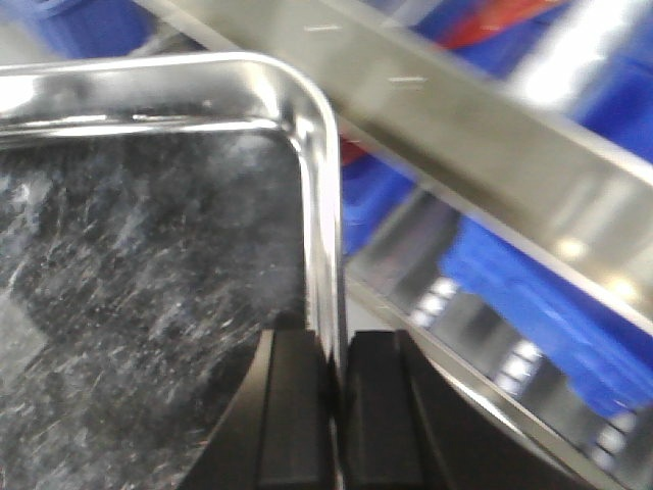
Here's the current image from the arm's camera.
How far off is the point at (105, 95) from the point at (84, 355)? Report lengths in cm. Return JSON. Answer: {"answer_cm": 7.5}
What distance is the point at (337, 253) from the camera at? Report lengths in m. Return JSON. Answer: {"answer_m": 0.146}
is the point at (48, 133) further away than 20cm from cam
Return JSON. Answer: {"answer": false}
